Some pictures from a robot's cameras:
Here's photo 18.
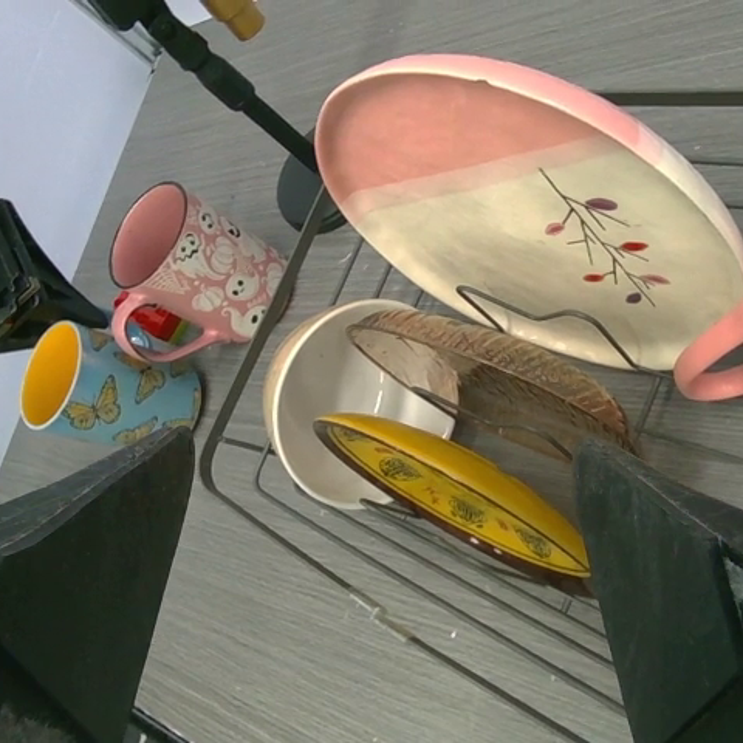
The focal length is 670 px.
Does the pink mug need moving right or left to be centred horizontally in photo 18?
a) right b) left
a)
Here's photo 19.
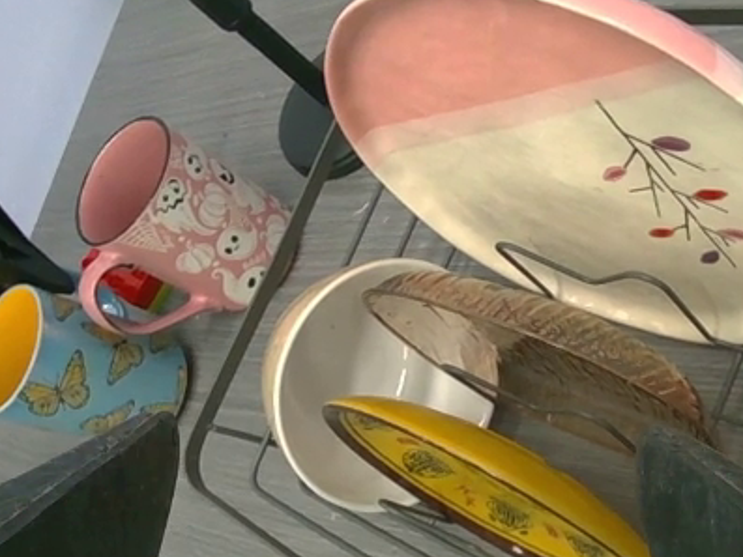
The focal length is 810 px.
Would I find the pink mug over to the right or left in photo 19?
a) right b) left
b)
